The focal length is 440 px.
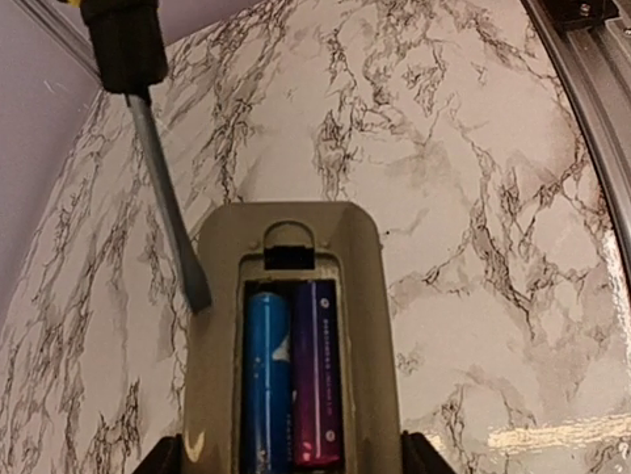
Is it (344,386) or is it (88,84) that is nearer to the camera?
(344,386)

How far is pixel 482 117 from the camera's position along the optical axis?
0.335 m

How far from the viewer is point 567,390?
218mm

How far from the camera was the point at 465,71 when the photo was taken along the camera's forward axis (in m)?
0.366

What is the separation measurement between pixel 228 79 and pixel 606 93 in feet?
1.407

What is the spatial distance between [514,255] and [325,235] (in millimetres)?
205

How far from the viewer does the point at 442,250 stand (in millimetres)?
298

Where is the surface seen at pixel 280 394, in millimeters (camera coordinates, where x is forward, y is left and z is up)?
(90, 7, -33)

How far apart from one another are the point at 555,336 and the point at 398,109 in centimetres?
23.4

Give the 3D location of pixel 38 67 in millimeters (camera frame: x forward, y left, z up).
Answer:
(647, 492, 303)

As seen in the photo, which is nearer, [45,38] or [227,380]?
[227,380]

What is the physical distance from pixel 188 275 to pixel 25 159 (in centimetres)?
69.5

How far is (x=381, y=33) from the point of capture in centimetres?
44.6

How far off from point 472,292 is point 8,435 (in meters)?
0.522

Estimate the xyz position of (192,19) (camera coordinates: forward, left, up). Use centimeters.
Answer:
(67.1, 20.6, 37.0)

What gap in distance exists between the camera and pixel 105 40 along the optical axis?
0.066 m

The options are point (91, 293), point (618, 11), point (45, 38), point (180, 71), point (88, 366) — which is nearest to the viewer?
point (618, 11)

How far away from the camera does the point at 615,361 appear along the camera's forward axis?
0.695ft

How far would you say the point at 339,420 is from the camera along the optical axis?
0.285 ft

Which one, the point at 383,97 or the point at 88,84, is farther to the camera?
the point at 88,84

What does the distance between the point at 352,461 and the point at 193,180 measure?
0.416 meters

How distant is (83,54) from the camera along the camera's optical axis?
0.730m

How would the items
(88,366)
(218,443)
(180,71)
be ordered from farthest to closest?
(180,71)
(88,366)
(218,443)
